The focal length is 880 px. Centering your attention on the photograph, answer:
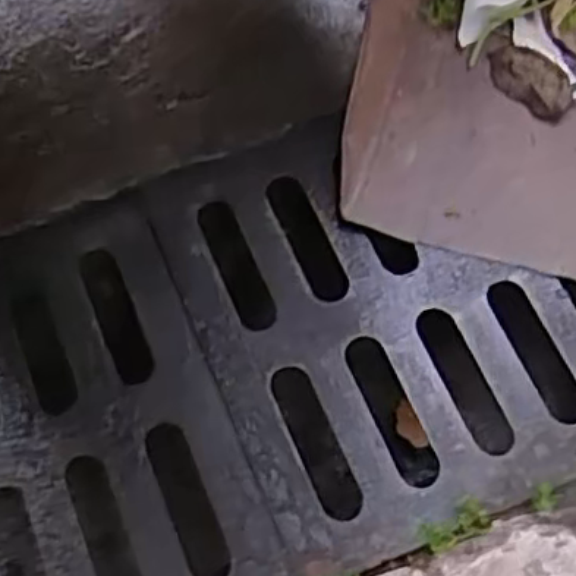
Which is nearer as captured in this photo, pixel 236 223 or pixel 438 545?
pixel 438 545

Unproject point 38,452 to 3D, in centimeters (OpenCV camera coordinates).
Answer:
(-15.2, 10.0, 53.3)

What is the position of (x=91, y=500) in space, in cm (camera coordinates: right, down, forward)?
(-11.7, 12.7, 52.1)

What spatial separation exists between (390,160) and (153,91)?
181 millimetres

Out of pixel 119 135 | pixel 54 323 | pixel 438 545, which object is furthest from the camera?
pixel 119 135

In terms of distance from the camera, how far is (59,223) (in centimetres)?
60.1

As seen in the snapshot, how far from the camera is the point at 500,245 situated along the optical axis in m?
0.583

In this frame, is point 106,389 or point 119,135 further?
point 119,135

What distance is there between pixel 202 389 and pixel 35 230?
6.47 inches

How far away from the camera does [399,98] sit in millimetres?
631

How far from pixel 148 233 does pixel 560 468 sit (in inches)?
11.95

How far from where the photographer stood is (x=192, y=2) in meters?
0.675

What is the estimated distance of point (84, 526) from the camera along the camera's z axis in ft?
1.689

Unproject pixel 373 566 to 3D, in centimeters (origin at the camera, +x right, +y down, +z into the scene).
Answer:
(4.9, 16.1, 50.6)

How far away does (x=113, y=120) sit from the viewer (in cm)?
63.2

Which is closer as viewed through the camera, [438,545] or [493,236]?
[438,545]

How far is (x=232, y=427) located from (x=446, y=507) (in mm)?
137

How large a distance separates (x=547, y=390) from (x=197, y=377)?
221 millimetres

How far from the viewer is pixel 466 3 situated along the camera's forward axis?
65.7 cm

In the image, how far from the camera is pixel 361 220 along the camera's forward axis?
1.940 ft

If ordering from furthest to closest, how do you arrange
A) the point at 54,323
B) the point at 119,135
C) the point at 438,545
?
1. the point at 119,135
2. the point at 54,323
3. the point at 438,545

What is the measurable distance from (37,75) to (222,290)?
21.8cm

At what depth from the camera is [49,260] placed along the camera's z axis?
1.933 feet
